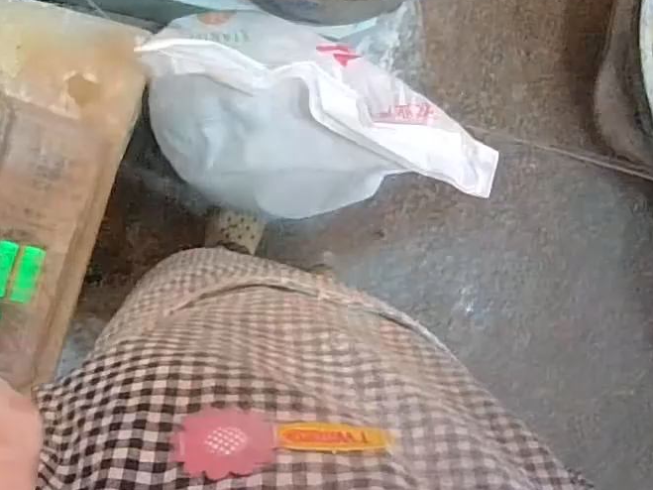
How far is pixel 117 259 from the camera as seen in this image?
1255 mm

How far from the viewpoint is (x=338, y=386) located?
11.85 inches

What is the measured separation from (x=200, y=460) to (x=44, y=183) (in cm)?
51.4

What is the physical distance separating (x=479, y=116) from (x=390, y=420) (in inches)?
45.95

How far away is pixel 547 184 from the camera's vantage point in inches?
54.01

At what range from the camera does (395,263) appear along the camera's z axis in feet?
4.361

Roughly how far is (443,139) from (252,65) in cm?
24.3

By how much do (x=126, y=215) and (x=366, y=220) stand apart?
1.670ft

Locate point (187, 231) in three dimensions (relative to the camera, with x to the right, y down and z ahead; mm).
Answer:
(-281, -27, 1221)

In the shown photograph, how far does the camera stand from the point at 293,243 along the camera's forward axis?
1277 millimetres

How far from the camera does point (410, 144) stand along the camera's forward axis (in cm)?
71.0

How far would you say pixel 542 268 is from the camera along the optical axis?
54.59 inches

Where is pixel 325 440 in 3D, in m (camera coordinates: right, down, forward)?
(0.002, 0.073, 0.219)

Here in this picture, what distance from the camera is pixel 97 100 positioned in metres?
0.679

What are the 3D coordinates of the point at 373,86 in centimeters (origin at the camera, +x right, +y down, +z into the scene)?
(6.2, -19.8, 75.6)

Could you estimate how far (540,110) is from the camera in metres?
1.364
